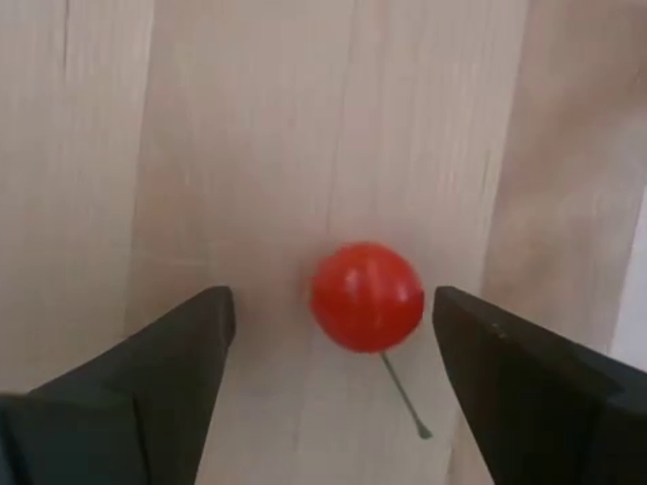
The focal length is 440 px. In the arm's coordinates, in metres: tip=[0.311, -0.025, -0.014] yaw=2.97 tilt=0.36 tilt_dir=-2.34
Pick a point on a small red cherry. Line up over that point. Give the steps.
Small red cherry: at (365, 296)
Spot straight below the gripper: (323, 313)
Offset right in the image ≈ 0.005 m
Offset up in the image ≈ 0.007 m
Image right, in the arm's axes = (cos(yaw), sin(yaw)) = (cos(2.97), sin(2.97)) = (-0.985, 0.171)
Image up, in the arm's axes = (-sin(yaw), cos(yaw)) = (-0.171, -0.985)
Move = offset right × image right + offset up × image up = 0.005 × (-0.985, 0.171) + 0.007 × (-0.171, -0.985) = (-0.006, -0.006) m
Target = tip + move = (0.311, -0.025) + (-0.006, -0.006) = (0.305, -0.031) m
Length of the move = √((-0.006)² + (-0.006)²) = 0.008 m
Lined up to begin with (within 0.02 m)? 0.008 < 0.02, so yes
